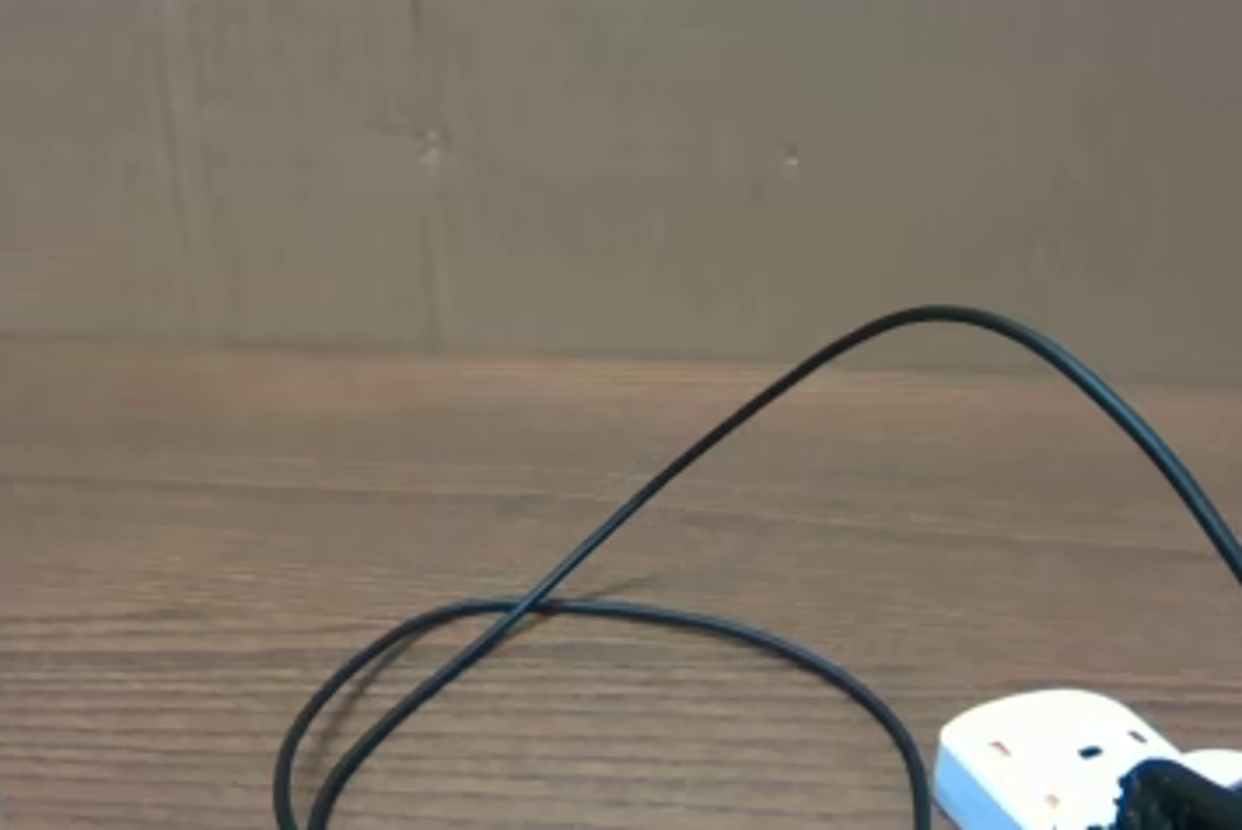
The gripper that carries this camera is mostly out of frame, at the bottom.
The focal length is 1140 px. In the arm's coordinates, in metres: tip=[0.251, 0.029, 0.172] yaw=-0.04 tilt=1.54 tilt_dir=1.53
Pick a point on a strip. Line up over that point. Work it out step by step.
Strip: pixel (1030, 772)
Spot straight below the gripper: below the image
Gap right in the image ≈ 0.125 m
Gap up in the image ≈ 0.168 m
Image right, in the arm's axes = (cos(yaw), sin(yaw)) = (cos(-0.04), sin(-0.04)) = (0.999, -0.040)
Image up, in the arm's axes = (-sin(yaw), cos(yaw)) = (0.040, 0.999)
Move = gap right × image right + gap up × image up = 0.125 × (0.999, -0.040) + 0.168 × (0.040, 0.999) = (0.132, 0.163) m
New position = tip + move = (0.251, 0.029) + (0.132, 0.163) = (0.383, 0.192) m
Length of the move = √(0.132² + 0.163²) = 0.210 m
Lined up to begin with (within 0.02 m)? 0.210 ≥ 0.02, so no
